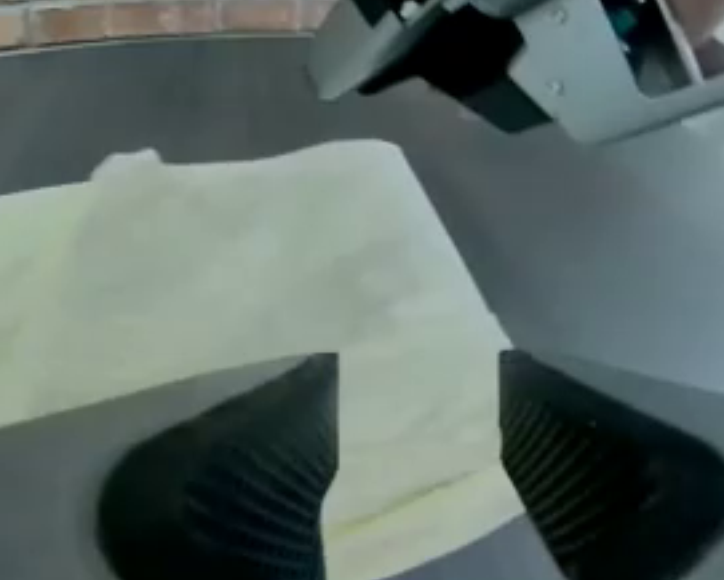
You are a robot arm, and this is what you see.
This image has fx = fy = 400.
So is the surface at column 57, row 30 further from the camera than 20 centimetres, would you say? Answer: Yep.
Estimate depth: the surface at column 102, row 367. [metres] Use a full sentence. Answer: The range from the camera to the surface at column 102, row 367 is 0.190 metres.
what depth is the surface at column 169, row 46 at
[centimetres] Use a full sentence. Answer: Along the camera's viewing axis, the surface at column 169, row 46 is 41.9 centimetres out.
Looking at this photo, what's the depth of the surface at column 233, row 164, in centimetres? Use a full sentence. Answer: From the viewpoint of this photo, the surface at column 233, row 164 is 28.8 centimetres away.
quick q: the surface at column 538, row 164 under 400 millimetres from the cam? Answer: Yep.
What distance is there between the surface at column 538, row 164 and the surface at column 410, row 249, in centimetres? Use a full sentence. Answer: The distance of the surface at column 538, row 164 from the surface at column 410, row 249 is about 16.4 centimetres.
